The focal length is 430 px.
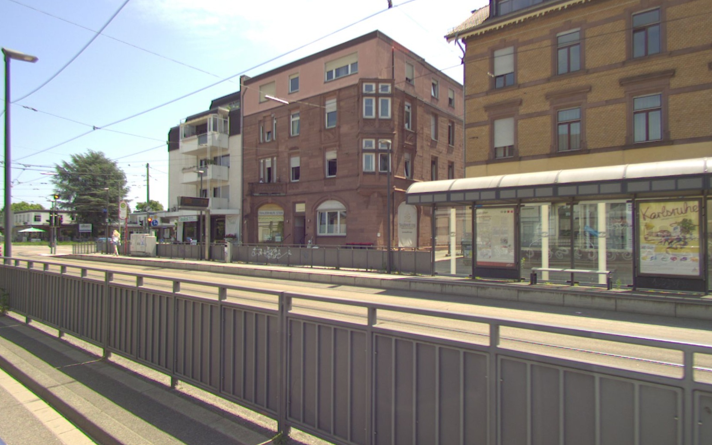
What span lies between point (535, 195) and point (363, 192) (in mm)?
17226

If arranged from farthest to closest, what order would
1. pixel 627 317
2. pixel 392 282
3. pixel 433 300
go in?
pixel 392 282 > pixel 433 300 > pixel 627 317

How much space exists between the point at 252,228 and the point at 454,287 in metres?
23.6

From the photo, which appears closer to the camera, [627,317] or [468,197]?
[627,317]

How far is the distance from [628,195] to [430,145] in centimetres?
2458

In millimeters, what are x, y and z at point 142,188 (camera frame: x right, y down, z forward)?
(-20404, -3154, 39891)

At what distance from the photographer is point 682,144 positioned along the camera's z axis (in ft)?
61.5

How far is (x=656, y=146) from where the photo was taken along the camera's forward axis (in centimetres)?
1919

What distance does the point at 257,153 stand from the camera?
115 ft

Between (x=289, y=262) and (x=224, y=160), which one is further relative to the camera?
(x=224, y=160)

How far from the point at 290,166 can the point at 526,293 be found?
81.6ft

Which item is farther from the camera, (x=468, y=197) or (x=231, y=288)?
(x=231, y=288)

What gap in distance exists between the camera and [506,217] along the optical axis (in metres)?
13.2

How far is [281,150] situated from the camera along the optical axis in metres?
33.4

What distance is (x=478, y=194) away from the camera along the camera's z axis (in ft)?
38.9

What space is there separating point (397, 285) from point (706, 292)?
7.18 m

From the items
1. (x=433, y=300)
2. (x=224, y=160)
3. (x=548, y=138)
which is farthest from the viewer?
(x=224, y=160)

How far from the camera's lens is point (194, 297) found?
11603 millimetres

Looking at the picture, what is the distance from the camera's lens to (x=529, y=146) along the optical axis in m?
22.3

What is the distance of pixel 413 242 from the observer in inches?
1249

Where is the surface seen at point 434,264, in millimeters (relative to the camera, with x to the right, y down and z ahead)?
(2570, 1348, 14526)

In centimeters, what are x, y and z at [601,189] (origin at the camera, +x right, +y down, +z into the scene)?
(551, -73, 1014)

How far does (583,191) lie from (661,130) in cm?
1264
